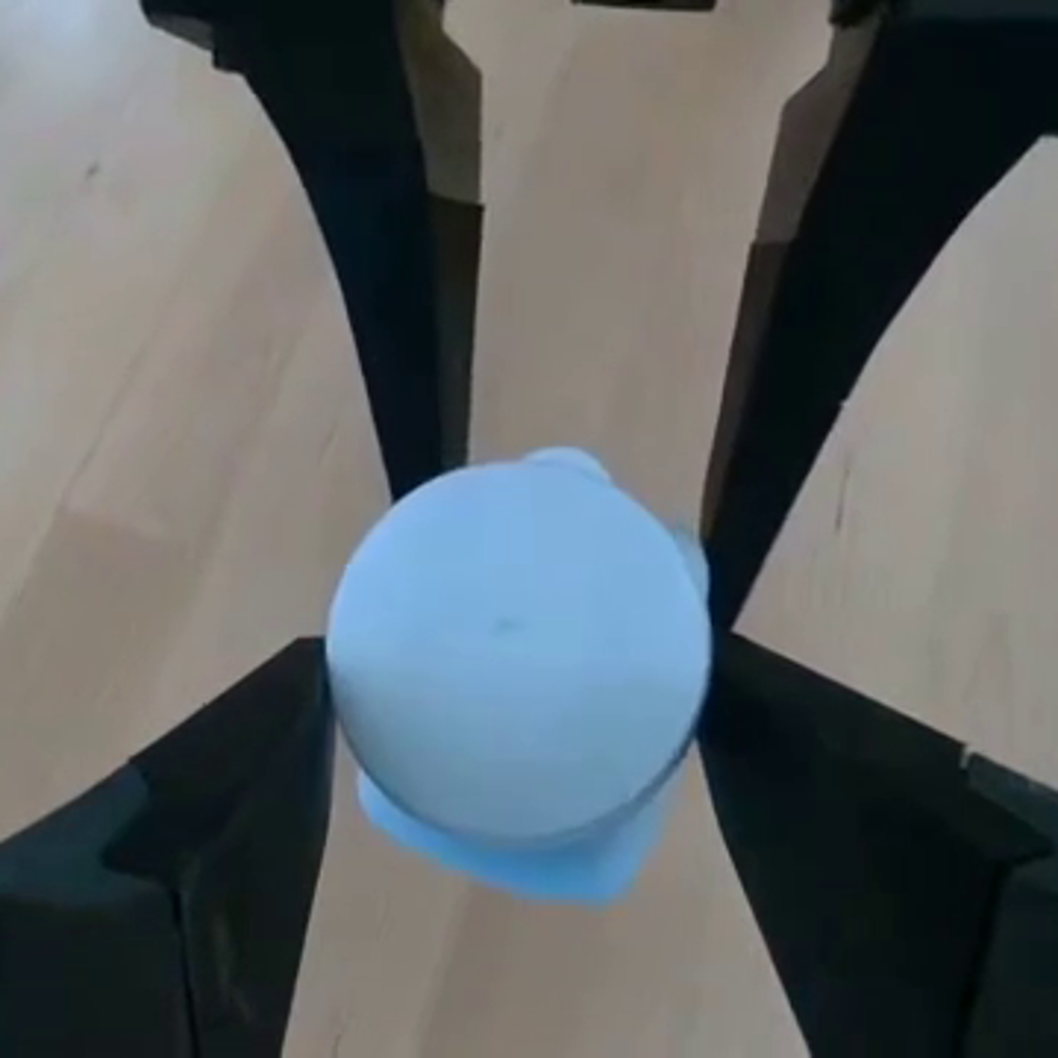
Input: How much is the width of the white cap at [515, 645]?
[A] 1.5 inches
[B] 6.8 inches
[C] 14.4 inches
[D] 3.2 inches
Output: A
Input: please estimate depth for the white cap at [515, 645]
[A] 3.7 inches
[B] 7.1 inches
Output: A
